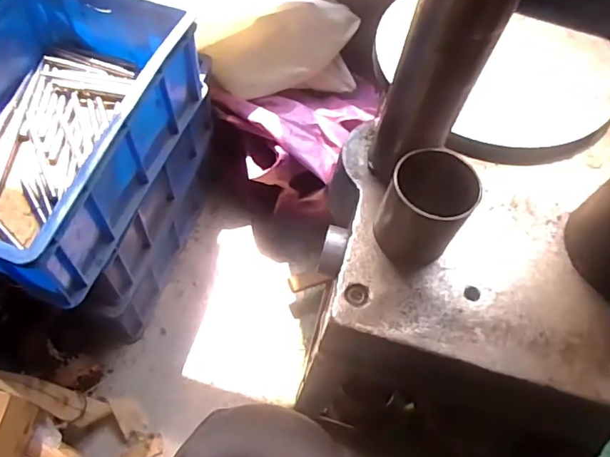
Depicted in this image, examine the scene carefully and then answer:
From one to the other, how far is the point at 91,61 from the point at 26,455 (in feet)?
1.900

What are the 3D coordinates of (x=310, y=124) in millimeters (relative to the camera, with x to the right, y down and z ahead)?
(7, -172, 839)

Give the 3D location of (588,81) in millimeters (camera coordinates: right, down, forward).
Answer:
(307, -162, 591)

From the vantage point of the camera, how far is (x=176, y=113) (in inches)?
27.31

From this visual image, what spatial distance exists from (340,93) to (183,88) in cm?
33.5

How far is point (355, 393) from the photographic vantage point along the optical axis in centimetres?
81.1

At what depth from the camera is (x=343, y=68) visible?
90.5 cm

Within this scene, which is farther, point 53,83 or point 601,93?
point 53,83

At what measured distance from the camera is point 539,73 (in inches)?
23.62

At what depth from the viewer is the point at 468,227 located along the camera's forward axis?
1.670ft

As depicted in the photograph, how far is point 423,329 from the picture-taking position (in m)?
0.453

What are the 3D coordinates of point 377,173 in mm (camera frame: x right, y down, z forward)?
(70, -56, 520)

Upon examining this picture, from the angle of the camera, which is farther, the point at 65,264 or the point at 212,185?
the point at 212,185

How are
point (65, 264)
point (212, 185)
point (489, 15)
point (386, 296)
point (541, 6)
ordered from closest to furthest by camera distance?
point (489, 15), point (386, 296), point (65, 264), point (541, 6), point (212, 185)

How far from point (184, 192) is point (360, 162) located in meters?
0.416

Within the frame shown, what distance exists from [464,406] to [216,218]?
0.544m

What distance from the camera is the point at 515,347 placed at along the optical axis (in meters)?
0.454

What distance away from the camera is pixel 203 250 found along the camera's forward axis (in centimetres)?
94.2

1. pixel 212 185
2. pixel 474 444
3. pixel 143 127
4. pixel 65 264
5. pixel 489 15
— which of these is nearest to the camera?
pixel 489 15

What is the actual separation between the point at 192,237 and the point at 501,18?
2.320 feet

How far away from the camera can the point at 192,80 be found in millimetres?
712

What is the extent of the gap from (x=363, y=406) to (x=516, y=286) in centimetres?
41.5

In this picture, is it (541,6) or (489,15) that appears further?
(541,6)
